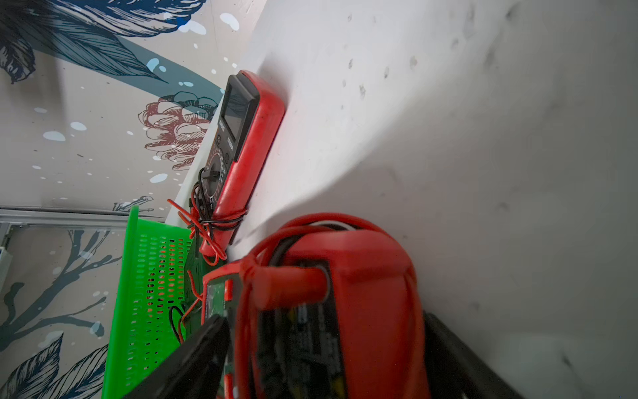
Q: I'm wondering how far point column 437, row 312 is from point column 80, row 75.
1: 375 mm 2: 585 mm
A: 2
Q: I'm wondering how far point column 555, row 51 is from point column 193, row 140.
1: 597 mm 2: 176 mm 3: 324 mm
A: 1
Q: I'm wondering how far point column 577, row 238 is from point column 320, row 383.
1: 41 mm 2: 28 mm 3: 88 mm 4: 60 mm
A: 3
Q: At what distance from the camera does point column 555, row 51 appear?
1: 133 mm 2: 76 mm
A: 2
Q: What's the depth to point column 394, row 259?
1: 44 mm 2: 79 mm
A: 2
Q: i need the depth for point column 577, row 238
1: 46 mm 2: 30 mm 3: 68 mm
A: 3
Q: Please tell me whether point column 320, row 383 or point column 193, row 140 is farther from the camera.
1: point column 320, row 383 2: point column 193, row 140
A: 2
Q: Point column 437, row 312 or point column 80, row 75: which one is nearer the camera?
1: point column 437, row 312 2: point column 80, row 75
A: 1
